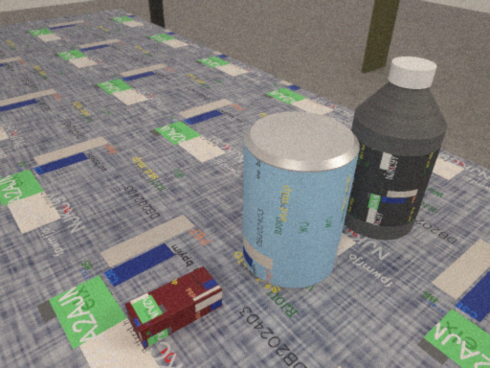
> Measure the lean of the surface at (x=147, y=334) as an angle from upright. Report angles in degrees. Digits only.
0
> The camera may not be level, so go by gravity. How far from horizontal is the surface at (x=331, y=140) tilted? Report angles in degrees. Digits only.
0
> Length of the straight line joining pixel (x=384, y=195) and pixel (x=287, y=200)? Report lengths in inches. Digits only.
4
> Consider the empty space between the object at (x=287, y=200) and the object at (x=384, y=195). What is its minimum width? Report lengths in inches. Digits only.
1
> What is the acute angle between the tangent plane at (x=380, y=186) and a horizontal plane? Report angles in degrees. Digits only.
90
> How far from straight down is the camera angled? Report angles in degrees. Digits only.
54
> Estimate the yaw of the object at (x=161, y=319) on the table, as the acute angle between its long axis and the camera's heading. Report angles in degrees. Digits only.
55
